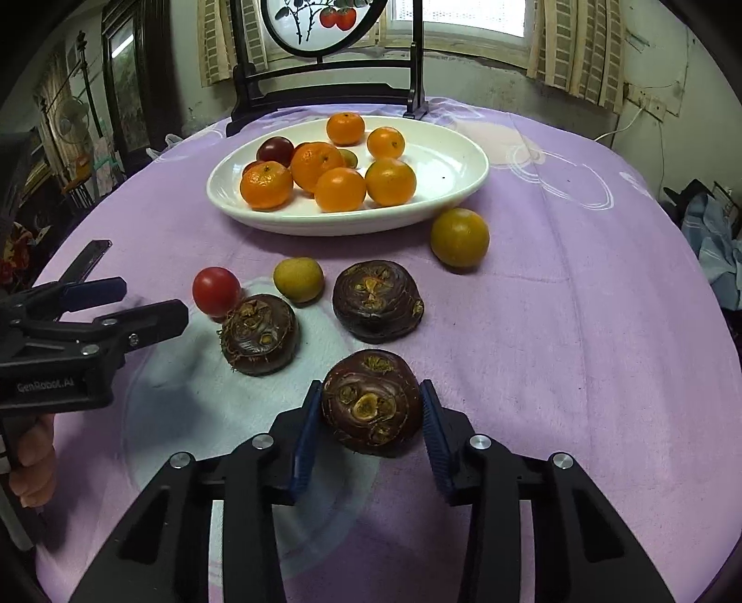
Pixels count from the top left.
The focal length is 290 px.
**From the white oval plate at column 452, row 166, which vertical direction in the image leads to the small yellow fruit at column 297, row 277? Say up or down.**
down

**Would the robot find the small yellow fruit at column 297, row 277 too wide for its fingers, which open to 1 centimetre? Reply YES or NO.**
YES

**The spot occupied by the white oval plate at column 452, row 166 is where the orange fruit at column 390, row 178 needs to end up; what move in the camera's left/right, up/down and forward/back directions gets it there? (Unit: cm) Roughly is fine.**
right 7 centimetres, up 5 centimetres, forward 7 centimetres

**To reach the white oval plate at column 452, row 166, which way would the small yellow fruit at column 297, row 277 need to slide across the image, right or left?**
right

**To get to the red tomato at column 217, row 291, must the white oval plate at column 452, row 166 move right or left in the picture?**
left

**If the red tomato at column 217, row 291 stays put, does the white oval plate at column 452, row 166 need a nudge closer to the camera or farther from the camera to meet it?**
closer

